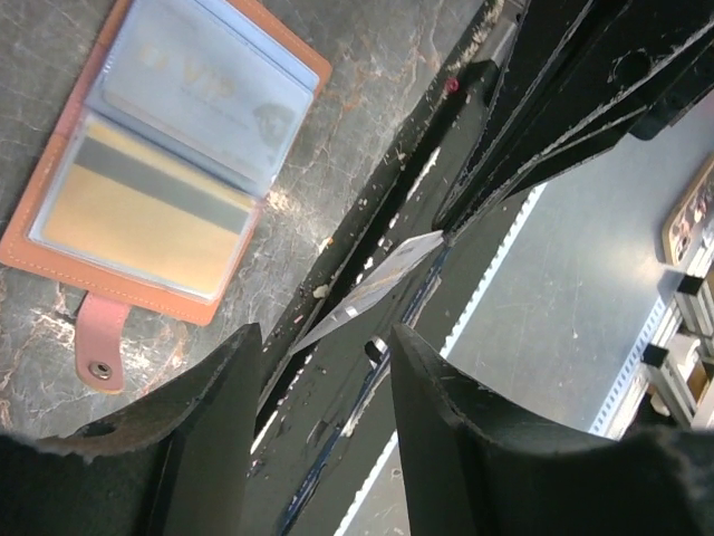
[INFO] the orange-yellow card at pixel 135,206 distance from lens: 8.5 inches
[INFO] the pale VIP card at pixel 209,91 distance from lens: 8.7 inches
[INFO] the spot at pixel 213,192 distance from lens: 9.3 inches
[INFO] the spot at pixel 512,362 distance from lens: 18.4 inches
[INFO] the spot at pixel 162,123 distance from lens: 8.4 inches
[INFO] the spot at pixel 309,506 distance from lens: 13.4 inches
